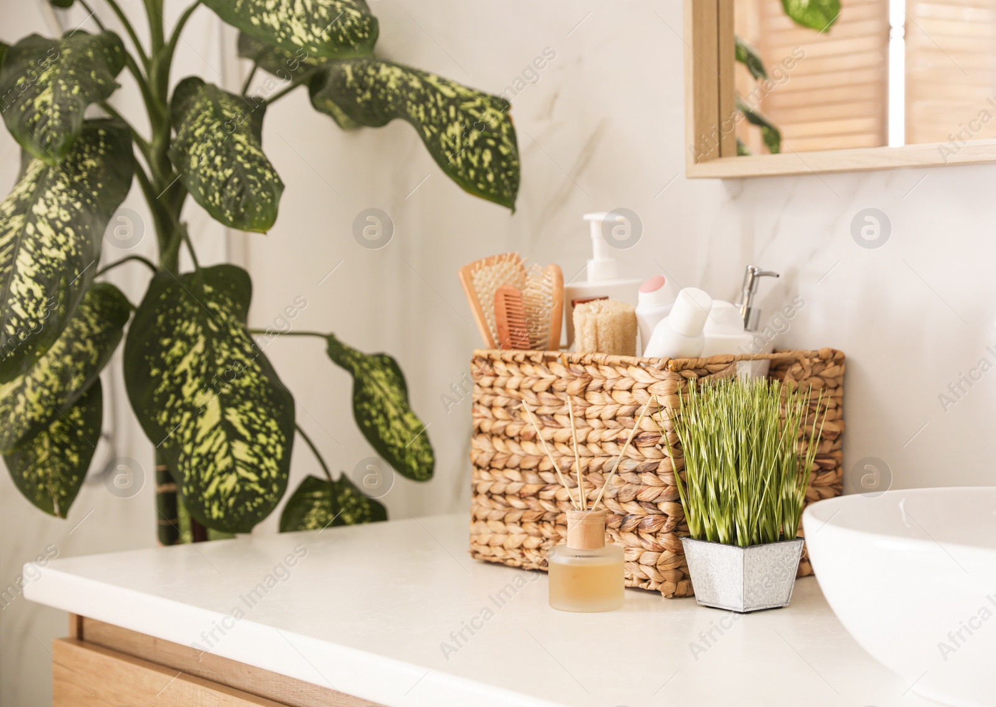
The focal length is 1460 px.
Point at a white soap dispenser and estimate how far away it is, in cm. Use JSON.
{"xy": [597, 277], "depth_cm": 131.0}
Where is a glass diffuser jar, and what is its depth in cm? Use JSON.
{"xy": [586, 567], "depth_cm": 114.2}
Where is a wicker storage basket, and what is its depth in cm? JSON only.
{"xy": [602, 436], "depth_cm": 121.1}
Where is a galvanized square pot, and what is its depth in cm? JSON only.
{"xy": [743, 574], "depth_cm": 112.4}
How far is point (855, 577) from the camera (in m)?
0.941
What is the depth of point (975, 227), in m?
1.220
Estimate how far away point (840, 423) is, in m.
1.286
